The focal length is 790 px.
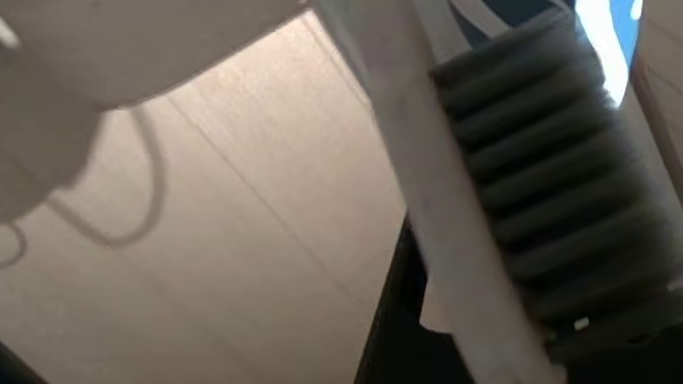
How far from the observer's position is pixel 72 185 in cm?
107.5

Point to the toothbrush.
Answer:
[432,169]

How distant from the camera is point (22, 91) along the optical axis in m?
0.995

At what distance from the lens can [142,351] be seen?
1246 millimetres

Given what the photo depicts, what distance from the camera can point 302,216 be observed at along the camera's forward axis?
3.837 feet

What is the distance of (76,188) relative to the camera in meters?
1.079

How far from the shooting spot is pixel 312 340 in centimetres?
129.7

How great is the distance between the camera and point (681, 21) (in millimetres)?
896

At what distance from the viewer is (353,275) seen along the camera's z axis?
1.243m

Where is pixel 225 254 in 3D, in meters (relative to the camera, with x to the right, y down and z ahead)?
(-0.162, 0.086, 1.179)

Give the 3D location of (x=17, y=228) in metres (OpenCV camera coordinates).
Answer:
(-0.416, 0.044, 1.097)

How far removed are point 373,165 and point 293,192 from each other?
0.120 m
